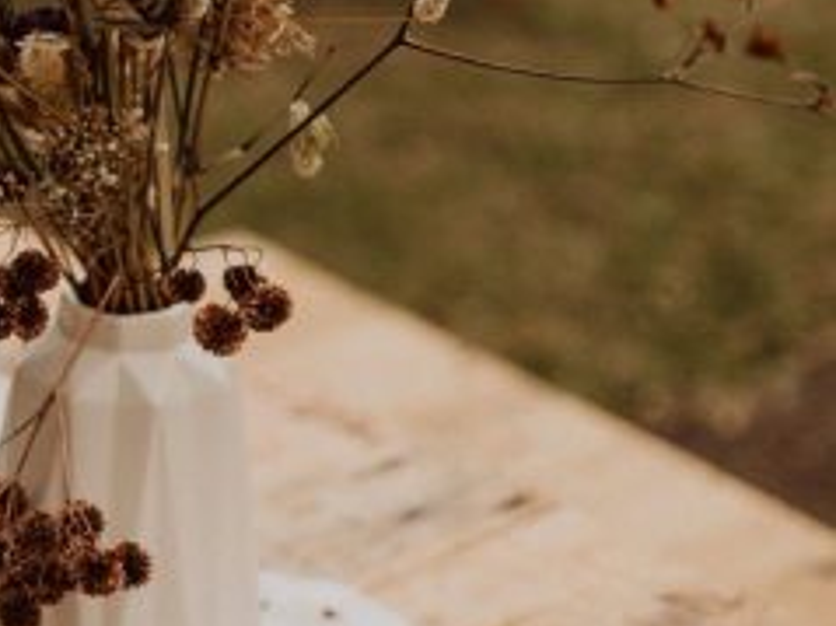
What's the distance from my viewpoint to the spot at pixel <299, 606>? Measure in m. Close to 1.373 metres.
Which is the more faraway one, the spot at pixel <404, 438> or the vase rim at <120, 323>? Farther: the spot at pixel <404, 438>
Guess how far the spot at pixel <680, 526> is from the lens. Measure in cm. It's 144.3 centimetres away.
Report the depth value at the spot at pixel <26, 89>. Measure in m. Depth: 1.132 metres.
